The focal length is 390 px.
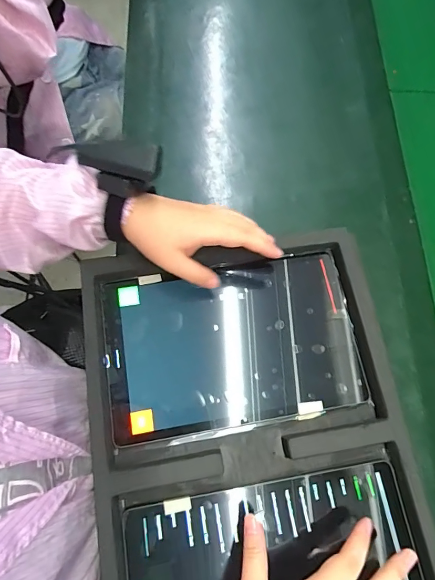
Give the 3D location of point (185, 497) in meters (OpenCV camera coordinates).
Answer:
(-0.029, 0.191, 0.357)

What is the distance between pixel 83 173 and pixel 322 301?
27.0cm

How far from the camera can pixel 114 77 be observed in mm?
798

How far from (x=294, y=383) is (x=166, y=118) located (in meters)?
0.41

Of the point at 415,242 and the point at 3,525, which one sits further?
the point at 415,242

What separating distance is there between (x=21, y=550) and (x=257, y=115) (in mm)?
548

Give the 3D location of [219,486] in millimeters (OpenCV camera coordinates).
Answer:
(2, 184, 363)

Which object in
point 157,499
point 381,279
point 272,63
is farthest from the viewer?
point 272,63

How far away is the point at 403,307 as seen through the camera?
1.549 ft

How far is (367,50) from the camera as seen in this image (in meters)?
0.59

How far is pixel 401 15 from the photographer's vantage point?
0.70 m

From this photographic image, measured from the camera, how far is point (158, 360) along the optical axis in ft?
1.27

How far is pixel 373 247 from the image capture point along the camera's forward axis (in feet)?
1.63

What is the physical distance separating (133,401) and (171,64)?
49.2cm

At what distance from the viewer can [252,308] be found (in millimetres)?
409

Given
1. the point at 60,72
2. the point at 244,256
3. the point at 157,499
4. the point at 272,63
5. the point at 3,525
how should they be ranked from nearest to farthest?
the point at 3,525, the point at 157,499, the point at 244,256, the point at 272,63, the point at 60,72

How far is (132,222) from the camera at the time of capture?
0.36m

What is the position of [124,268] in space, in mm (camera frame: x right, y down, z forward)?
(-97, -22, 404)

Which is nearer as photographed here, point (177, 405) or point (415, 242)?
point (177, 405)

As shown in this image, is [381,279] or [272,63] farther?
[272,63]

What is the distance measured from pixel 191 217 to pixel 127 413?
198mm

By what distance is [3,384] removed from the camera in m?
0.30

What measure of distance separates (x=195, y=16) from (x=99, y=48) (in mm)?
253
